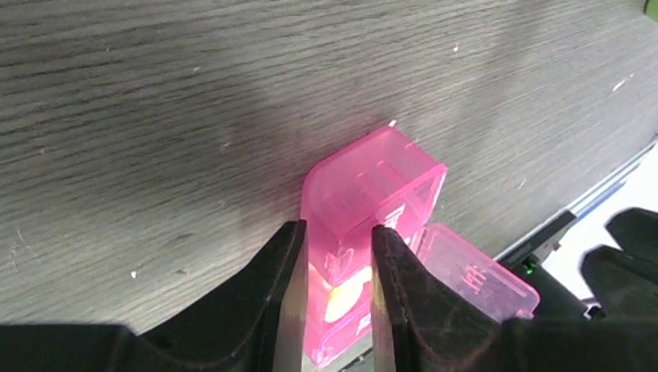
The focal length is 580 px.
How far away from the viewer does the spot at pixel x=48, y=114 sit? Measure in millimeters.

It's roughly 87 mm from the lens.

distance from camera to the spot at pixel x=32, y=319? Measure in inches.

Roughly 4.6 in from the viewpoint.

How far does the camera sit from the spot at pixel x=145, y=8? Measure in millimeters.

Estimated at 86 mm.

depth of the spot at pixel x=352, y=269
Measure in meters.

Looks like 0.155 m.

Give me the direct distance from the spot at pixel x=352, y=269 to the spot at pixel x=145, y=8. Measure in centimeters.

Approximately 9.1 cm.

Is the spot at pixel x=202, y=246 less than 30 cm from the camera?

Yes.

